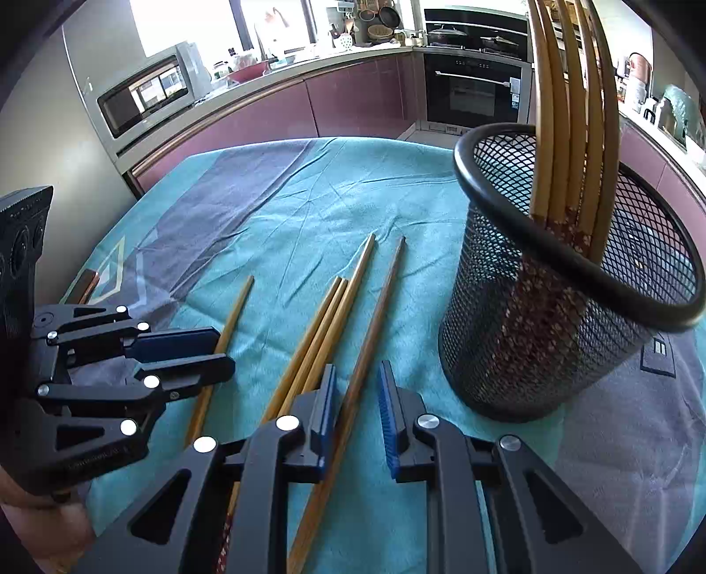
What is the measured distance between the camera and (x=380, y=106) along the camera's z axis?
1.332m

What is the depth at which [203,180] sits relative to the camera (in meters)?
0.295

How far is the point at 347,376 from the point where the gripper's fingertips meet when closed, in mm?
5

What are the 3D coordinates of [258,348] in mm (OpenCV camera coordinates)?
(-55, 24, 146)

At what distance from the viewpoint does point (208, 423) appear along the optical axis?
0.123m

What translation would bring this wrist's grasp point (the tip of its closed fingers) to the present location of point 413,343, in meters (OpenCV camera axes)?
(0.028, -0.017, 0.005)

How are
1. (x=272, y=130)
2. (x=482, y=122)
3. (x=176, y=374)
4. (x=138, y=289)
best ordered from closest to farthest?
(x=176, y=374) < (x=138, y=289) < (x=272, y=130) < (x=482, y=122)

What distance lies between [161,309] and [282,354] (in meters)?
0.123

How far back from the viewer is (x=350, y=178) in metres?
0.225

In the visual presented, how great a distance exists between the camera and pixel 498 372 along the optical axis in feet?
0.295

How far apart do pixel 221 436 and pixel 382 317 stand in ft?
0.358

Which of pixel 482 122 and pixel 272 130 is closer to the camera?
pixel 272 130

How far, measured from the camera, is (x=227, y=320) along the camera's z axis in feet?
0.524

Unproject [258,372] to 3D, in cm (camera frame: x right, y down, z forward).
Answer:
(-5.2, 3.6, 13.8)

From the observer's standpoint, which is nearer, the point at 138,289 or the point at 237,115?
the point at 138,289

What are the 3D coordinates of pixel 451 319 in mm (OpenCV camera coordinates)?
(43, 6, 116)

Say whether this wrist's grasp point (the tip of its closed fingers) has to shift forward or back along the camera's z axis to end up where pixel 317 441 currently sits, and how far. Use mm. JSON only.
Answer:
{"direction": "back", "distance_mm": 54}

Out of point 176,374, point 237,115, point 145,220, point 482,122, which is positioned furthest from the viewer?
point 482,122

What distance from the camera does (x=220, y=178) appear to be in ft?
0.930

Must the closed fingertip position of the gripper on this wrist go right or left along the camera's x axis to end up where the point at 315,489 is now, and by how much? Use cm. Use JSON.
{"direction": "left", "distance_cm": 1.8}

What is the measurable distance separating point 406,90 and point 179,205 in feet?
6.906

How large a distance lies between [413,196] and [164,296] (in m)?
0.219

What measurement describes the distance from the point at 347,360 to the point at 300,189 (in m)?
0.171

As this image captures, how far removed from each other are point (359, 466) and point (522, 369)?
0.078 m

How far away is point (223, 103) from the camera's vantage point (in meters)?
0.543

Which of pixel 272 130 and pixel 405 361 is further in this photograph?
pixel 272 130

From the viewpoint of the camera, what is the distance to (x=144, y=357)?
0.120m
